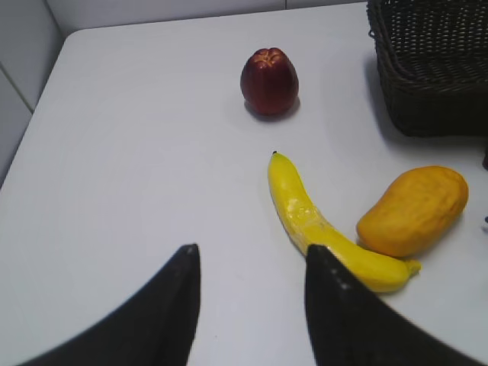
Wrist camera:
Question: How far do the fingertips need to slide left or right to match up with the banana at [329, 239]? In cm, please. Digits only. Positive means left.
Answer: -7.6

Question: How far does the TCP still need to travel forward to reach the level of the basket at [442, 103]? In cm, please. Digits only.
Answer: 31.4

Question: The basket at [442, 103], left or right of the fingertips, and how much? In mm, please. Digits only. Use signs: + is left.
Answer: -212

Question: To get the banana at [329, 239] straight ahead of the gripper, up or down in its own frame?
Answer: down

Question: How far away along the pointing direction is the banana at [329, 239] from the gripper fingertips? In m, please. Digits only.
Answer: 0.207

